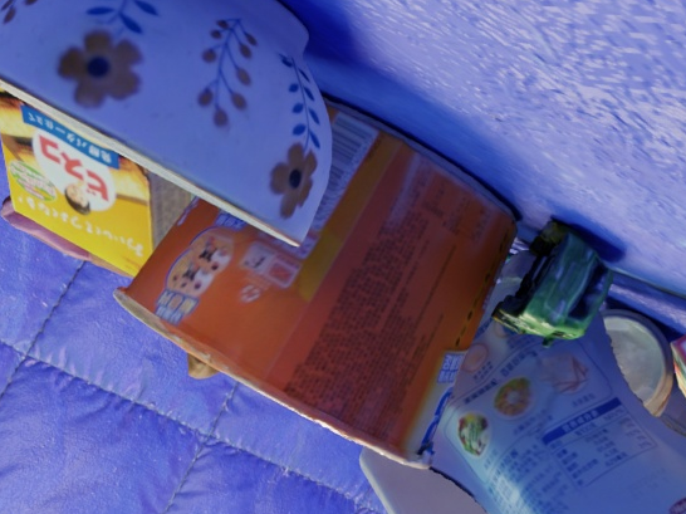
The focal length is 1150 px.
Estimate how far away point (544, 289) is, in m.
0.455
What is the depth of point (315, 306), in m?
0.434
